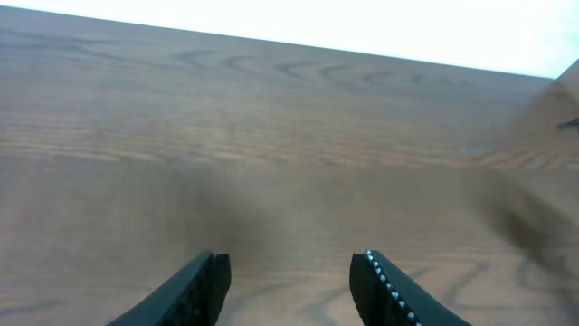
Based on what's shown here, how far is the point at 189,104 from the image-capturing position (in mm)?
500

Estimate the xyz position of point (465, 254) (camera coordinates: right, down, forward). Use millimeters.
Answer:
(265, 140, 446)

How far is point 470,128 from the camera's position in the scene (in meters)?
0.65

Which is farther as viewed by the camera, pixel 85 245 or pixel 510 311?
pixel 510 311

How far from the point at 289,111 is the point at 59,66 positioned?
39.4 cm

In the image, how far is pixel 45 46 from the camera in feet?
1.65

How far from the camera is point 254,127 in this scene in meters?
0.50

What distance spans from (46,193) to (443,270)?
1.770 feet

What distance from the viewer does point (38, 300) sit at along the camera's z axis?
0.970 ft

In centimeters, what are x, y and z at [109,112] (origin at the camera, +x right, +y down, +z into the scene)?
(-28.3, -7.9, 45.2)

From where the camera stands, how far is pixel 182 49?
1.908 ft

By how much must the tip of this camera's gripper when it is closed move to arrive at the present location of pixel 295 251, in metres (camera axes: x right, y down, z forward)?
(0.005, 0.082, 0.294)

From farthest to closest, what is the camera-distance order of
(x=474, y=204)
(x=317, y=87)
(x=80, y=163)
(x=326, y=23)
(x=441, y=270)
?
1. (x=326, y=23)
2. (x=317, y=87)
3. (x=474, y=204)
4. (x=441, y=270)
5. (x=80, y=163)

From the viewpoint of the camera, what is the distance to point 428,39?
731 millimetres

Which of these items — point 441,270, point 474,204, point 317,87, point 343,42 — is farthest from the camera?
point 343,42

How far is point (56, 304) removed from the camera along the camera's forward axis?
0.30 m

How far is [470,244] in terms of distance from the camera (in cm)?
45.9

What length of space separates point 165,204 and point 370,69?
54.6 cm

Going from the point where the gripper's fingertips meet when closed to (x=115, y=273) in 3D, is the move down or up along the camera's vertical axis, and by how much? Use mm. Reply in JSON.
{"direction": "down", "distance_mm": 89}

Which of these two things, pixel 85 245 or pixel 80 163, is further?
pixel 80 163

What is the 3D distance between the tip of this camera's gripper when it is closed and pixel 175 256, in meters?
0.30

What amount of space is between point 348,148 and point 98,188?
1.266 feet

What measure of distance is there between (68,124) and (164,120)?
5.12 inches

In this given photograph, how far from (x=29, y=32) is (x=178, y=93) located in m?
0.29

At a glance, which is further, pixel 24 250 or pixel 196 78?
pixel 196 78

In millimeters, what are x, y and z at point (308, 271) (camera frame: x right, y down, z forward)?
(22, 138, 377)

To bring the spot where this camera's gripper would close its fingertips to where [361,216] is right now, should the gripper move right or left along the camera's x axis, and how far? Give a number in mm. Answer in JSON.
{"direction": "right", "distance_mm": 106}
